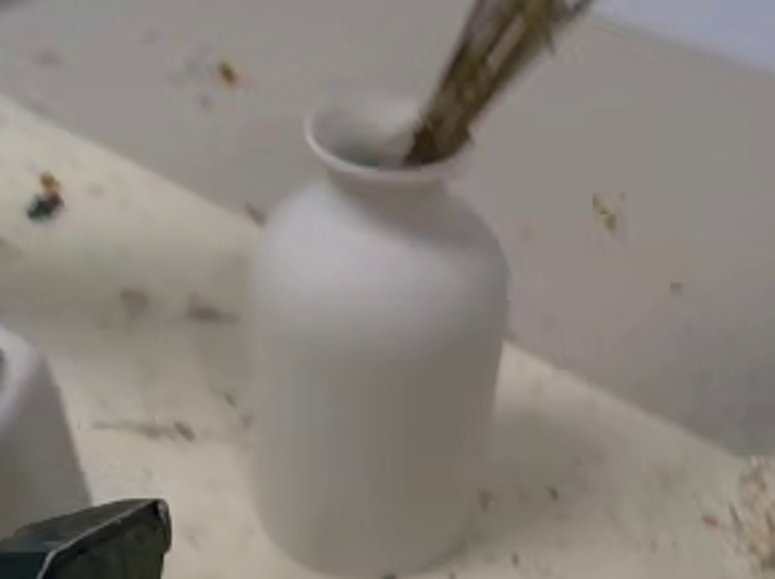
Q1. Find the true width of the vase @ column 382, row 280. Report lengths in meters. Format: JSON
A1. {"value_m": 0.071}

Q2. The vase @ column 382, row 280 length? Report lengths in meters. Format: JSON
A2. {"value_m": 0.146}

